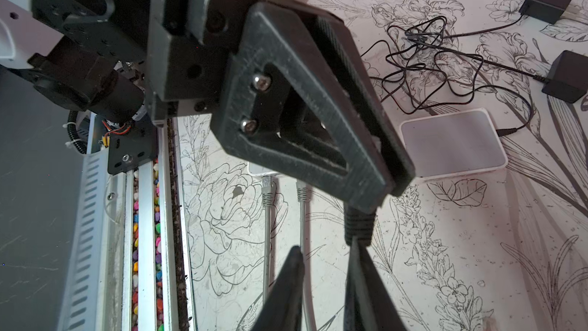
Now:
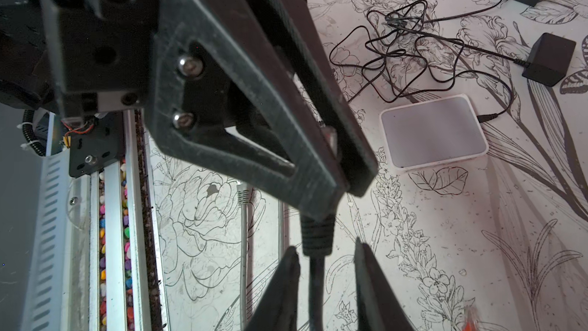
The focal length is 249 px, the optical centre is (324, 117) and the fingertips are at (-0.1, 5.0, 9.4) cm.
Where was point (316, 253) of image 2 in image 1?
[360, 243]
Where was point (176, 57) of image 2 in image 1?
[252, 74]
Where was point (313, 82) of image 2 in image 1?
[360, 98]
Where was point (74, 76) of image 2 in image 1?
[171, 87]
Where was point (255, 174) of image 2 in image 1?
[311, 173]
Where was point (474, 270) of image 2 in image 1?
[492, 281]
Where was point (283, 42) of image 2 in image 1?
[334, 64]
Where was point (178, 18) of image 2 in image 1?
[258, 45]
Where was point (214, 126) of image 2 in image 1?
[270, 132]
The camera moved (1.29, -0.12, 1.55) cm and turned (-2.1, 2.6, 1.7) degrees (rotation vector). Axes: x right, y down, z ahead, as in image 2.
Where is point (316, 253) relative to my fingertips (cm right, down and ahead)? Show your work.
Same point in image 1: (360, 243)
Lens distortion: small
Corrected for the turn = (360, 243) rotated by (2.1, -2.6, -1.7) degrees = (352, 230)
Disparity in x = 352 - 316 = 36 px
Pixels from centre = 352 - 324 = 28 px
Depth = (focal length * move right - pixels from centre * move ahead) / disparity = (249 * 1.29 - 28 * 1.55) / 36 = (321.21 - 43.4) / 36 = 277.81 / 36 = 7.7 cm
Right of the camera: about -0.3 cm
Down from the camera: about 3.9 cm
From the fingertips = (right, down, depth) - fingertips = (-0.3, 3.9, 7.7) - (-0.1, 5.0, 9.4) = (-0.2, -1.1, -1.7) cm
Between the fingers? maybe
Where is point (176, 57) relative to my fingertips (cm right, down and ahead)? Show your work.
Same point in image 1: (252, 74)
Lens distortion: small
Corrected for the turn = (252, 74) rotated by (2.1, -2.6, -1.7) degrees = (238, 66)
Disparity in x = 238 - 176 = 62 px
Pixels from centre = 238 - 324 = -86 px
Depth = (focal length * move right - pixels from centre * move ahead) / disparity = (249 * 1.29 - (-86) * 1.55) / 62 = (321.21 - (-133.3)) / 62 = 454.51 / 62 = 7.3 cm
Right of the camera = (x - centre x) * depth / focal length = (176 - 324) * 7.3 / 249 = -4.3 cm
Down from the camera = (y - centre y) * depth / focal length = (57 - 117) * 7.3 / 249 = -1.8 cm
From the fingertips = (right, down, depth) - fingertips = (-4.3, -1.8, 7.3) - (-0.1, 5.0, 9.4) = (-4.2, -6.8, -2.1) cm
Between the fingers? no
